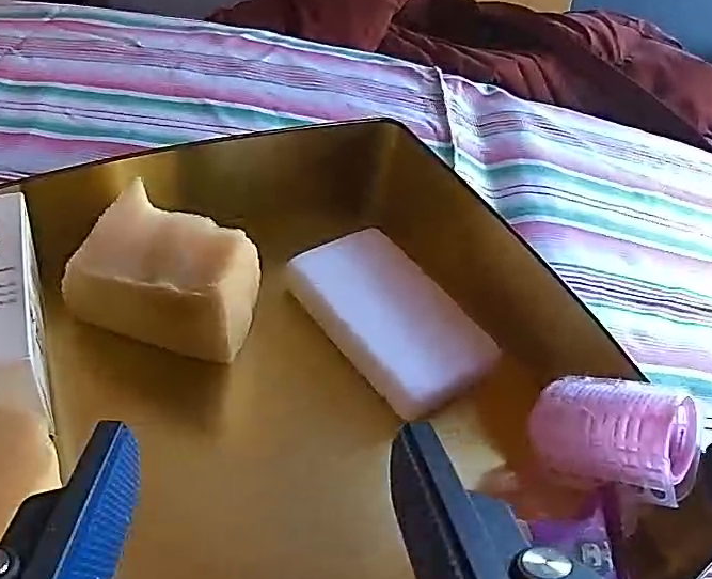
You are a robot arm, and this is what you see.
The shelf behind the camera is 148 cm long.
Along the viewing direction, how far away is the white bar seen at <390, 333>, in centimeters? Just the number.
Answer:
29.0
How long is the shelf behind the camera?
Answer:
The shelf behind the camera is 148 cm long.
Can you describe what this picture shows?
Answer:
A two-fingered gripper is over a gold-coloured container holding a tan block, a white rectangular block, a pink cylinder and other items, with a striped cloth and dark red fabric behind it.
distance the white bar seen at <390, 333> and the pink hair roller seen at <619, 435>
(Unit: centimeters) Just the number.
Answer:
11.1
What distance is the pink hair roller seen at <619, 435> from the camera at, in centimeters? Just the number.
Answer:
22.5
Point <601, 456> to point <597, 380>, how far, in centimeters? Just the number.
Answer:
3.2
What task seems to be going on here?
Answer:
A gripper seems to be reaching into a container to pick up one of the items in it.
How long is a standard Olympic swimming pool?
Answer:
A standard Olympic swimming pool is 50 metres long.
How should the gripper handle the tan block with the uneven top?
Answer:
Grip it gently by its sides, since it looks soft and could be squashed or torn.
